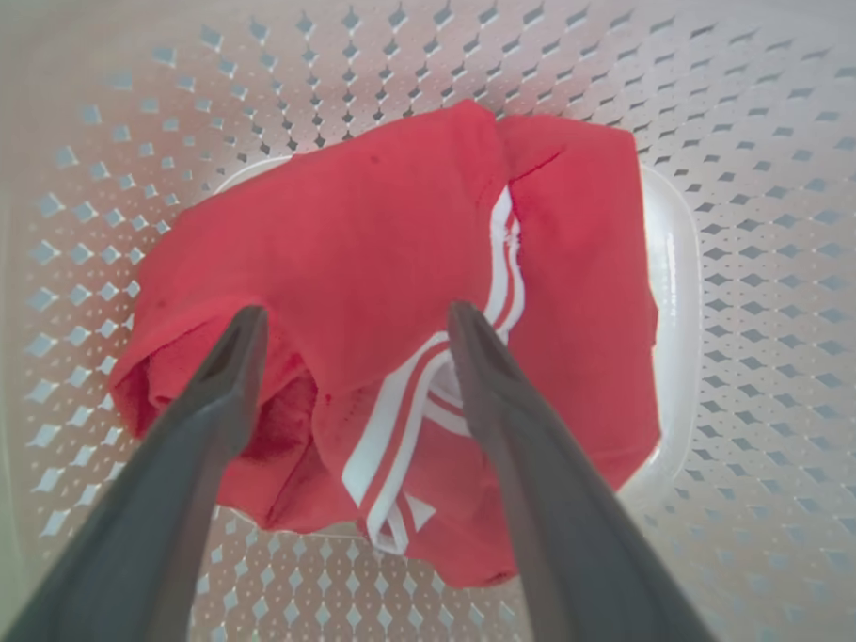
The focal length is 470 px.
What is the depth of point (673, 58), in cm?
14.1
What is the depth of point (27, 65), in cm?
10.0
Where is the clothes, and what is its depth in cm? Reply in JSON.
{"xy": [381, 237], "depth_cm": 15.2}
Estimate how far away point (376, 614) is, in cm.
20.2
